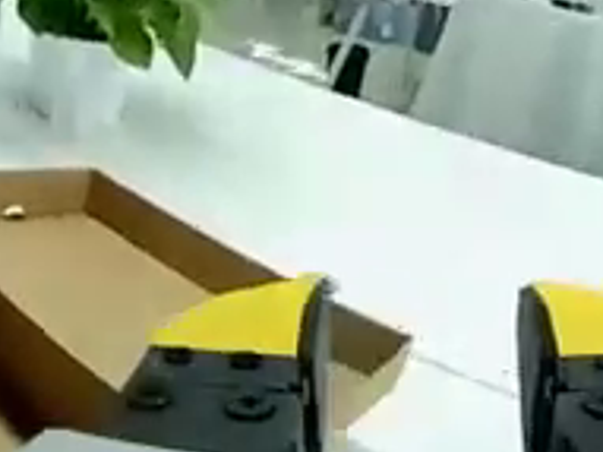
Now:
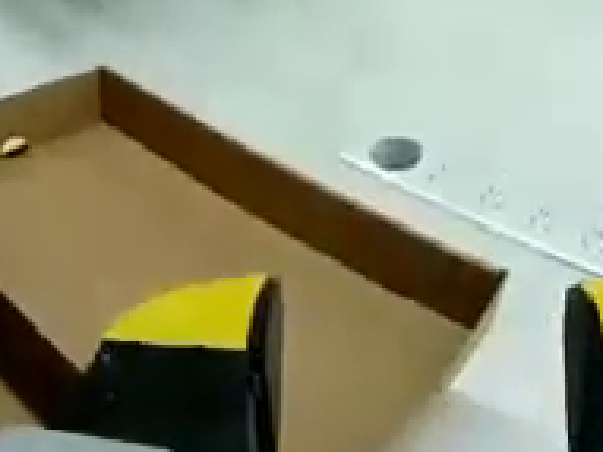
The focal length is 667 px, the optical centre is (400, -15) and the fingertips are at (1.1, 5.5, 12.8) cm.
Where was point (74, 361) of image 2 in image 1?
[101, 375]
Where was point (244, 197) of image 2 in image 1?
[206, 280]
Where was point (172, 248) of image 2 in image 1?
[149, 304]
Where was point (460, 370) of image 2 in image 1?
[374, 412]
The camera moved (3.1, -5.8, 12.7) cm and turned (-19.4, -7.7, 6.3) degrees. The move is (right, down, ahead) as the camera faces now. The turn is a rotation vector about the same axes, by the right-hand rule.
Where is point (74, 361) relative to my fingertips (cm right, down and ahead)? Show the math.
Match in image 1: (101, 375)
Lens distortion: large, but it has little effect on this depth
Without the rotation = (101, 375) rotated by (19.4, 7.7, -6.3) degrees = (258, 124)
Shift in y = 124 − 361 = -237 px
Pixels from centre = 124 − (-15) = 139 px
Depth = (focal length × move down − pixels from centre × move ahead) / shift = (667 × (-5.8) − 139 × 12.7) / (-237) = (-3868.6 − 1765.3) / (-237) = -5633.9 / (-237) = 23.8 cm
Right of the camera ≈ -14.7 cm
Down from the camera ≈ 16.9 cm
From the fingertips = (right, down, depth) − fingertips = (-14.7, 16.9, 23.8) − (1.1, 5.5, 12.8) = (-15.8, 11.4, 11.0) cm
Between the fingers? no
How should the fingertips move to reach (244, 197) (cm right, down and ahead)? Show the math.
Match in image 1: (206, 280)
Lens distortion: too large to triangulate
Depth by eye ≈ 36.7 cm
Right of the camera ≈ -9.1 cm
Down from the camera ≈ 12.3 cm
From the fingertips = (right, down, depth) − fingertips = (-9.1, 12.3, 36.7) − (1.1, 5.5, 12.8) = (-10.2, 6.8, 23.9) cm
Between the fingers? no
